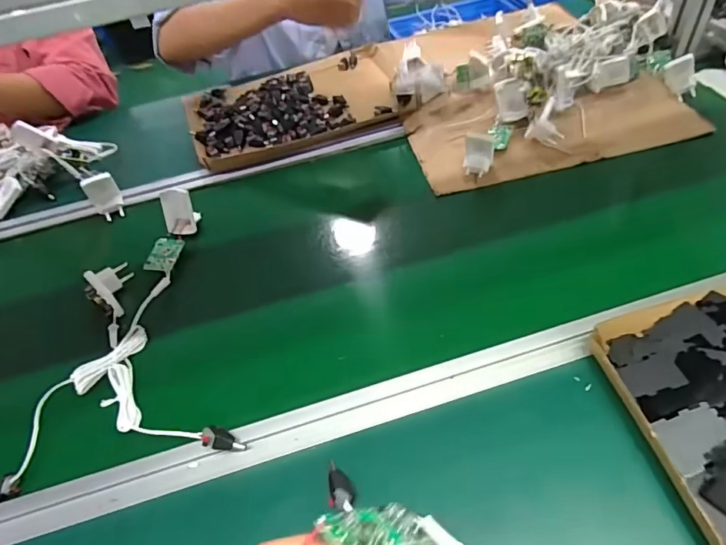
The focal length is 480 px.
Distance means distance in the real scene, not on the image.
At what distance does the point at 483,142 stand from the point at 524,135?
100 millimetres

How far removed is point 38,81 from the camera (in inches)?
33.89

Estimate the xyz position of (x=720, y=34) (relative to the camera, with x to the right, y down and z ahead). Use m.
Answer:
(0.610, -0.406, 0.793)

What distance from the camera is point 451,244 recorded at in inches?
39.27

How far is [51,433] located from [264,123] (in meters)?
0.519

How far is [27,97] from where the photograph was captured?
0.865 meters

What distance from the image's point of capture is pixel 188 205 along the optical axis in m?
0.647

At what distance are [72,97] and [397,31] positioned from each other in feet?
3.569

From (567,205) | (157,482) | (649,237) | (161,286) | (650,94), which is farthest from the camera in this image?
(567,205)

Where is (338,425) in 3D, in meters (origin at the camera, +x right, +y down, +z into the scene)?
(-0.023, 0.145, 0.454)

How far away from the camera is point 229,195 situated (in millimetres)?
706

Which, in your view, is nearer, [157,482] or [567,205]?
[157,482]

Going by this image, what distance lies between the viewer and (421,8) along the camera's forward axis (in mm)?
1634

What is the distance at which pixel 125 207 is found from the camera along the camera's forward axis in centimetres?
71.3

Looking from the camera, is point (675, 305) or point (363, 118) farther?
point (363, 118)

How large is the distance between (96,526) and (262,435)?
0.148 meters

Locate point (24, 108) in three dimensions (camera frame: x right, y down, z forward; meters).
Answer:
(-0.606, -0.295, 0.879)

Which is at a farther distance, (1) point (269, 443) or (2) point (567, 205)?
(2) point (567, 205)

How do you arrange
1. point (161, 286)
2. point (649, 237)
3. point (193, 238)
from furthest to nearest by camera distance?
point (649, 237), point (193, 238), point (161, 286)

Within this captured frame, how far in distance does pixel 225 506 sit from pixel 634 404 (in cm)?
37.2

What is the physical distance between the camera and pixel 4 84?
2.734 feet

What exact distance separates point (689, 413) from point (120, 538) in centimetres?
48.2

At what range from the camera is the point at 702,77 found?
2.513ft
